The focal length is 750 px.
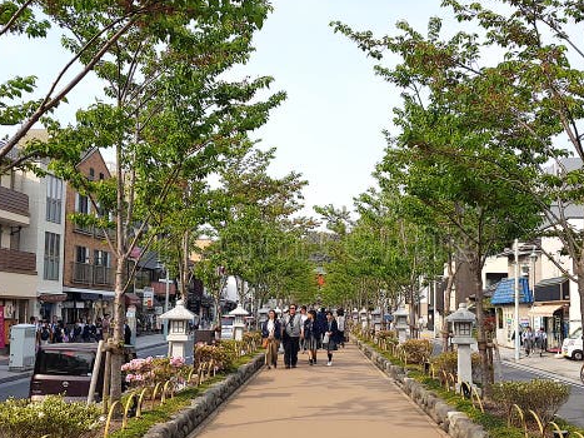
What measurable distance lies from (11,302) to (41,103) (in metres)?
35.1

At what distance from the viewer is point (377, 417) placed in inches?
527

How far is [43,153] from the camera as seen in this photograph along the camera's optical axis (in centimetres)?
704

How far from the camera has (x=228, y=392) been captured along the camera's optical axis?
16580mm

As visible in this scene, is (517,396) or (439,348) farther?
(439,348)

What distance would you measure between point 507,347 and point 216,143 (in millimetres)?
34177

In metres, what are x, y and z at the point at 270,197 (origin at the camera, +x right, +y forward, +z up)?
(-0.98, 34.60, 1.01)

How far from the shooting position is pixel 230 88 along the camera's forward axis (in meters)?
13.7

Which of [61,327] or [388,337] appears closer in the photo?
[388,337]

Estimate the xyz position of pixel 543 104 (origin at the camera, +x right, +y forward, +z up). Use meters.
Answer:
(3.37, 9.92, 1.53)

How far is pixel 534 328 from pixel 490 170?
38541 mm

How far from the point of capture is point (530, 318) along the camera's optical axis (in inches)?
1818

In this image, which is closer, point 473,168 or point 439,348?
point 473,168

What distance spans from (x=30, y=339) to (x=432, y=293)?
46.4 meters

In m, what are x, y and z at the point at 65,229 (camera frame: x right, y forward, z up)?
(-14.05, 46.58, -0.66)

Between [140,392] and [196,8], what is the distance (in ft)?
20.7

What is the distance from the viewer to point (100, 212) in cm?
1443

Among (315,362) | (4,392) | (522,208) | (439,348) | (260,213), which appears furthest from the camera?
(439,348)

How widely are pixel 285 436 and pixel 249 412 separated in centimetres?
275

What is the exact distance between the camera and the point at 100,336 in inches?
1762

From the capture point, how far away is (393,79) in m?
16.1

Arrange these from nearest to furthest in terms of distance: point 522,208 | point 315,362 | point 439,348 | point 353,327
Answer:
point 522,208 < point 315,362 < point 439,348 < point 353,327

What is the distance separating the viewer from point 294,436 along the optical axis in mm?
11505
